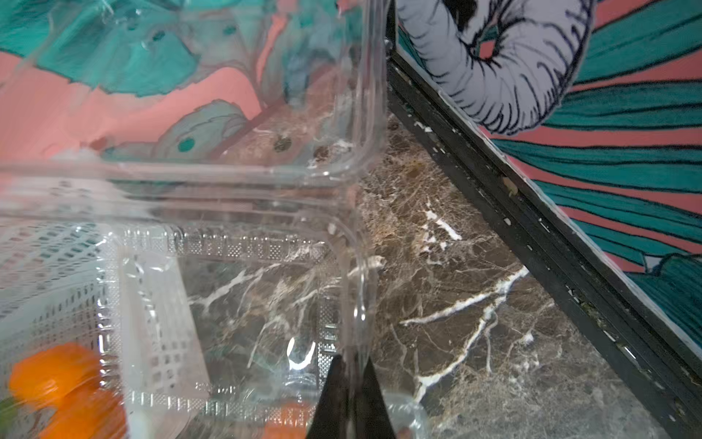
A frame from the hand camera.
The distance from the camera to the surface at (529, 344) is 20 centimeters.
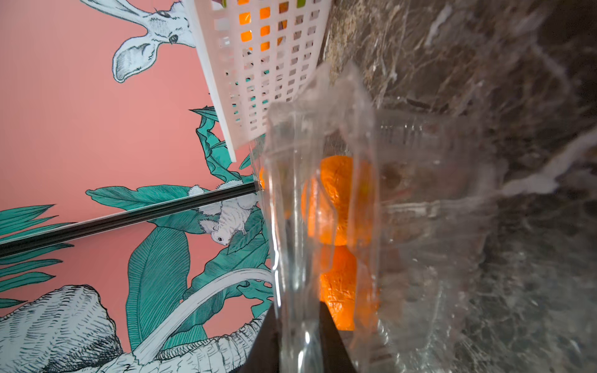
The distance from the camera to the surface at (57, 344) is 59 centimeters.
